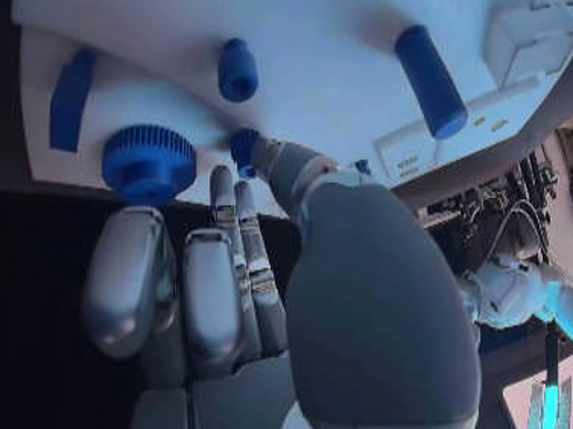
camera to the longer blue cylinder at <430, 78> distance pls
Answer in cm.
6.0 cm.
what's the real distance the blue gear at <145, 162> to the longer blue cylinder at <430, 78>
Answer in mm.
141 mm.
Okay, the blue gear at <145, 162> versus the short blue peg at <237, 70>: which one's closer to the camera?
The short blue peg.
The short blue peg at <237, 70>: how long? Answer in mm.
19 mm.
